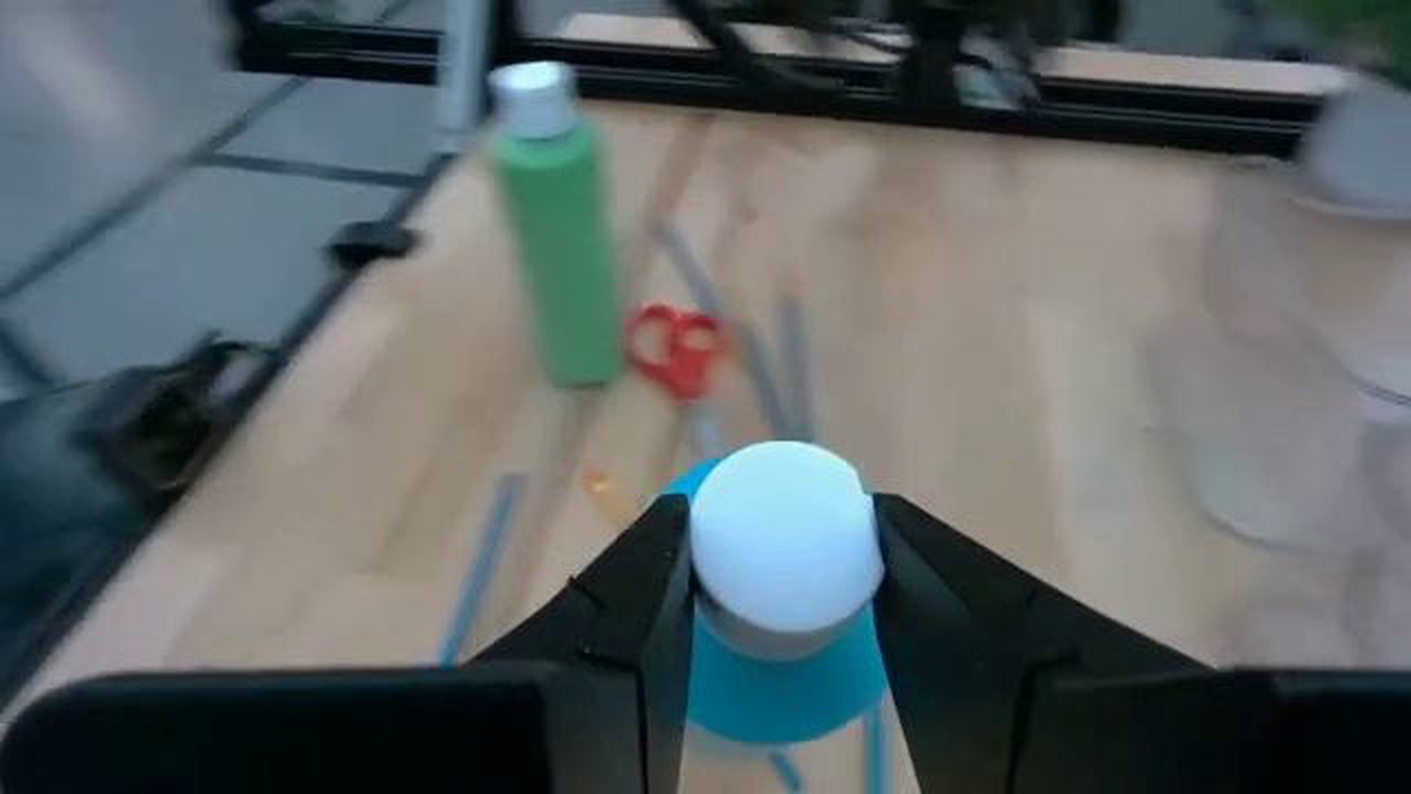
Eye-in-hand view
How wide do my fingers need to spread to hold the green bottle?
1.7 inches
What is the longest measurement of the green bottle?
6.5 inches
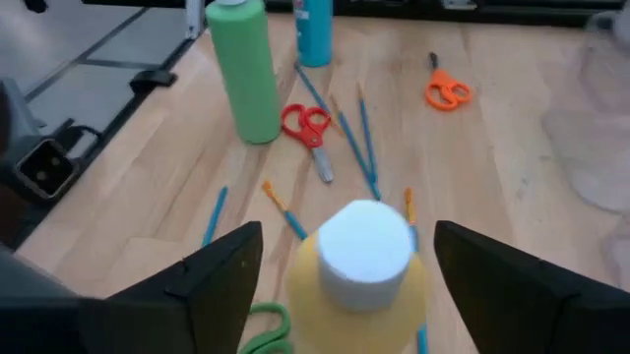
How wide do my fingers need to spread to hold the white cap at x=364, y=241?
1.0 inches
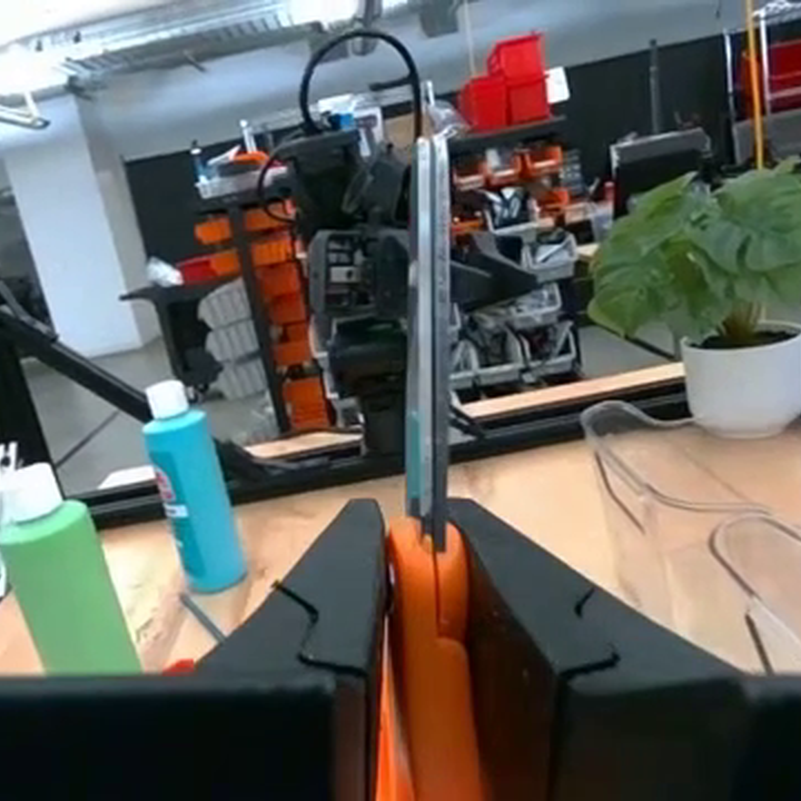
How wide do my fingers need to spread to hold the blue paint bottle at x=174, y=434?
2.0 inches
